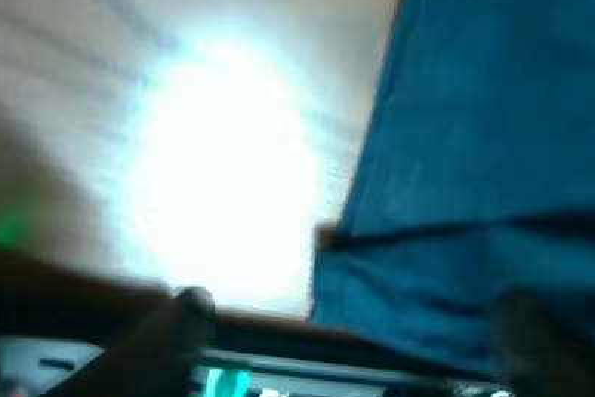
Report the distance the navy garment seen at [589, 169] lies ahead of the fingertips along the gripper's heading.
14.2cm
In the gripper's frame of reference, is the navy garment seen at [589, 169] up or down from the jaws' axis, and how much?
4.8cm down
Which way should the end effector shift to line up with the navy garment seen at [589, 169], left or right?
Right
